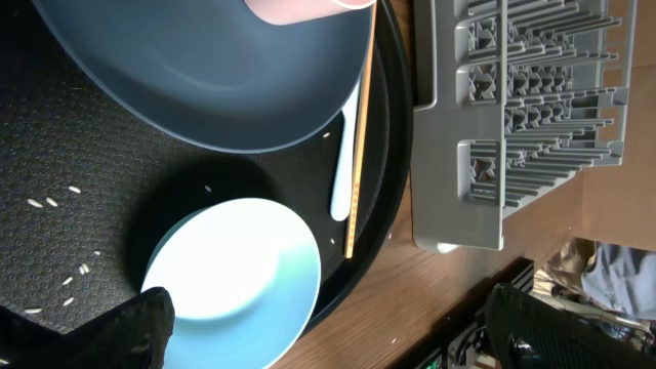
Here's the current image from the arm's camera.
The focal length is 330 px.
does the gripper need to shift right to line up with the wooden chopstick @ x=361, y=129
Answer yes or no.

Yes

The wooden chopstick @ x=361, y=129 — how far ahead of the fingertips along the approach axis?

About 22.7 centimeters

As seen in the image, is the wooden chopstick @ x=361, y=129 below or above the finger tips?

Above

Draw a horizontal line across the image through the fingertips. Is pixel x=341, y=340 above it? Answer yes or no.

No

